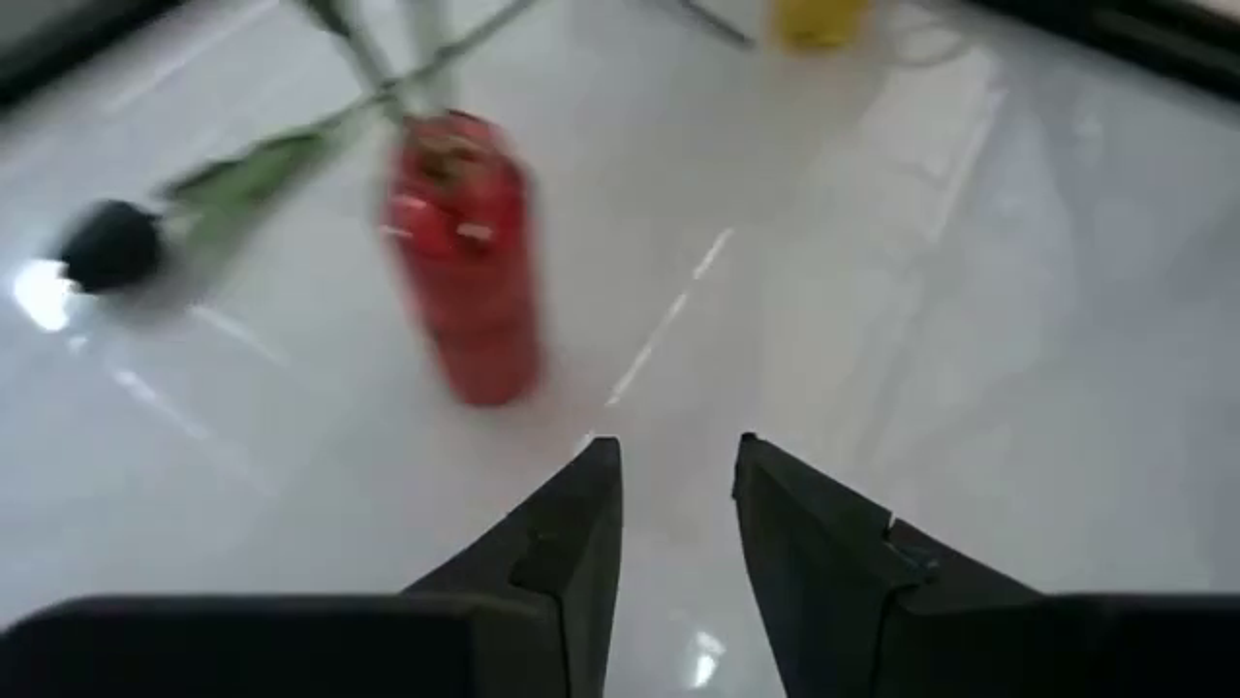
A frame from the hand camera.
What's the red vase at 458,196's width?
approx. 4.3cm

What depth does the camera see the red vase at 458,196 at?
approx. 19.3cm

